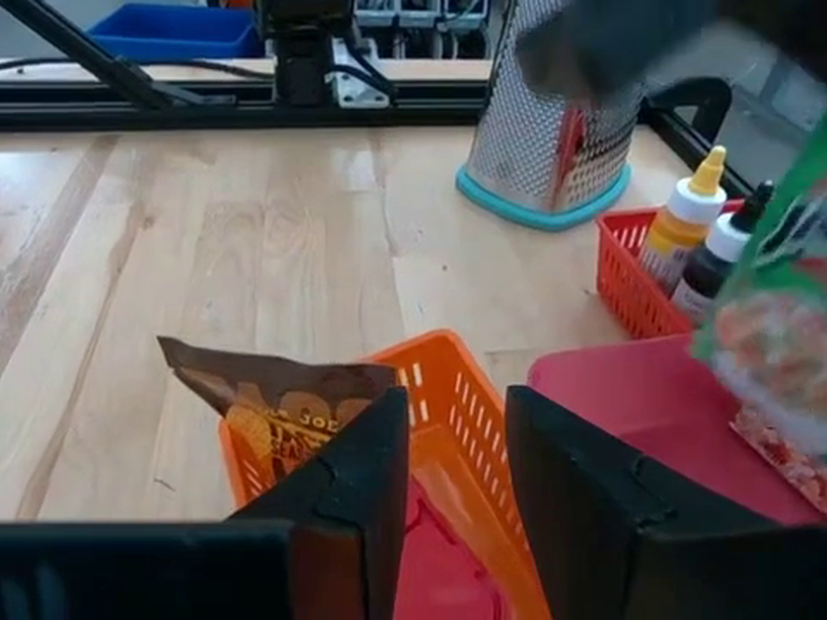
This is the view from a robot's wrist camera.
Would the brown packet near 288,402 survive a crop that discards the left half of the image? no
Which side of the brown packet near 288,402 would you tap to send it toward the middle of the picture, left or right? left
